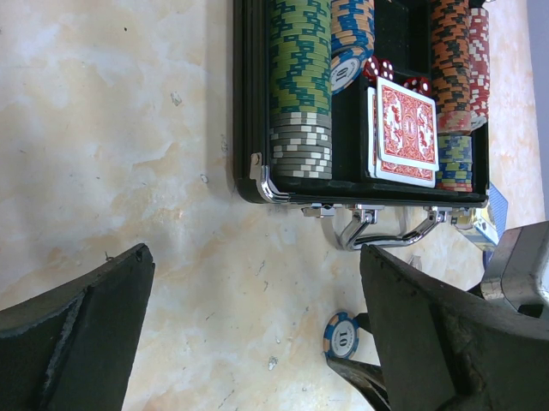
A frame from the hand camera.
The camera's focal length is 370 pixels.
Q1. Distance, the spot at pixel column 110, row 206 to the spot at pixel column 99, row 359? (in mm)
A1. About 98 millimeters

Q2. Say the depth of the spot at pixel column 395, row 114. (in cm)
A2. About 28.9 centimeters

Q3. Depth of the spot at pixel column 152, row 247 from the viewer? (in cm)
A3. About 19.2 centimeters

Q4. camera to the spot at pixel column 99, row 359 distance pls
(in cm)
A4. About 9.6 centimeters

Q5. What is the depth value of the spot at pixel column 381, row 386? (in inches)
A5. About 9.4 inches

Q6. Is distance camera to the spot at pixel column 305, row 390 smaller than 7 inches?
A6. No

